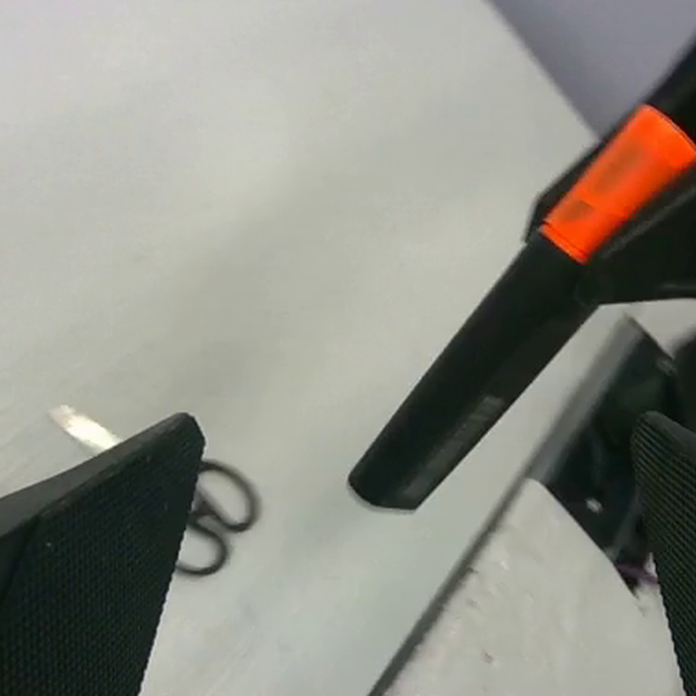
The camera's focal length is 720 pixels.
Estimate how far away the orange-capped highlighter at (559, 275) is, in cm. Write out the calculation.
Actual size ≈ 10.8 cm
Opposite edges: (384, 505), (675, 125)
Apparent size = √((675 − 384)² + (505 − 125)²) = 479 px
Distance = focal length × actual size / apparent size = 720 × 10.8 / 479 = 16.2 cm
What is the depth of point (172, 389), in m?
0.394
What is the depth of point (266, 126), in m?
0.493
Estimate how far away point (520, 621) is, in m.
0.459
